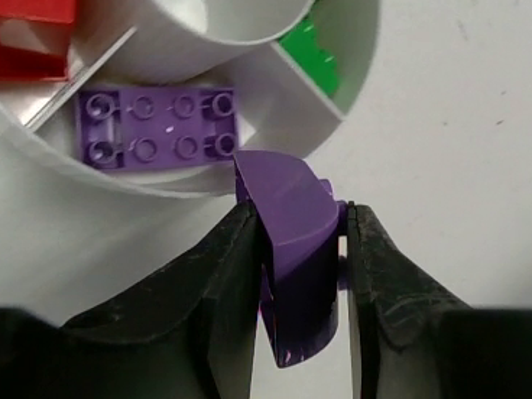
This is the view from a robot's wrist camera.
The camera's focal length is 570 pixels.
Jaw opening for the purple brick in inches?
1.2
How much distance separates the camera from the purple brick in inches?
8.2
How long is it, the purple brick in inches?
2.3
